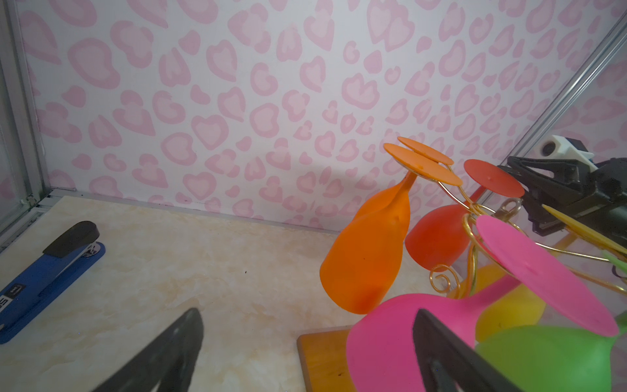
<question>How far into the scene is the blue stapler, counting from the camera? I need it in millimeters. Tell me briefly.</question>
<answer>318 millimeters from the camera.</answer>
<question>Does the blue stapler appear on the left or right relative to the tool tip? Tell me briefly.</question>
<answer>Left, I think.</answer>
